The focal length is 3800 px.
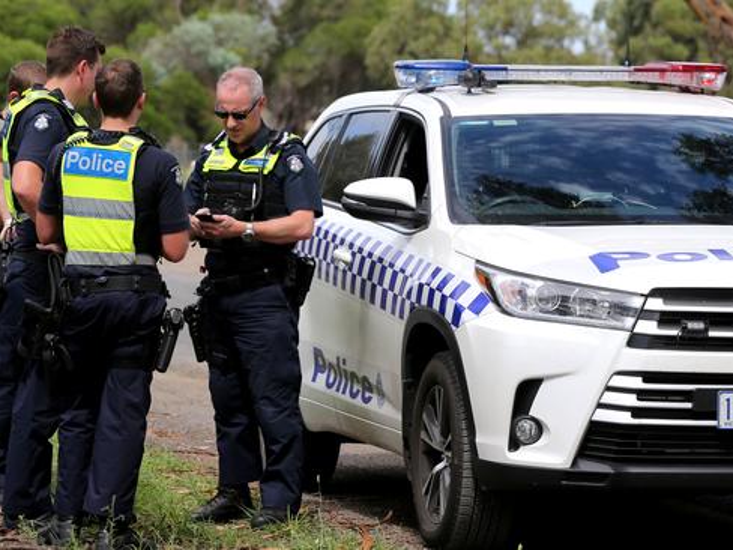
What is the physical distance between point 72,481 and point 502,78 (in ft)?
13.8

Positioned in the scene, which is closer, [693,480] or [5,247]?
[693,480]

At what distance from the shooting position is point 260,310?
14435 mm

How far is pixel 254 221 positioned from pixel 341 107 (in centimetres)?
344

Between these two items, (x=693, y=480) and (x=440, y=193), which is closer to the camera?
(x=693, y=480)

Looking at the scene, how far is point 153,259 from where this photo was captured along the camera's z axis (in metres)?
13.1

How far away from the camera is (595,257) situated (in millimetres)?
12575

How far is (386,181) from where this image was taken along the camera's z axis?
1432 centimetres

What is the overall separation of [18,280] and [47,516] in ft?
3.66

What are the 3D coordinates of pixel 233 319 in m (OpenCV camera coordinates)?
(-0.51, 0.17, 14.54)

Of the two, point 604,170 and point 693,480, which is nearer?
point 693,480

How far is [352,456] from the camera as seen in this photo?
1987 cm

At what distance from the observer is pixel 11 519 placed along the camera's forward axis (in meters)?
13.8

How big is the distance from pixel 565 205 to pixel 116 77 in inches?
84.6

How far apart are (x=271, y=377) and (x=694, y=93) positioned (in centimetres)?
352

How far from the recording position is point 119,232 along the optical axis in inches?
508

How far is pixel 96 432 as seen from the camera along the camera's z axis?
1313 centimetres

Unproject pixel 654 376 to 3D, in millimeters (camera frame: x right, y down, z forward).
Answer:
(916, 323, 12108)

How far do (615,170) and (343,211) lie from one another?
197 centimetres

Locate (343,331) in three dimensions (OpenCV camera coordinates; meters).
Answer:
(-0.10, 0.23, 15.82)

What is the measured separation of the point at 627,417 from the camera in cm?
1215
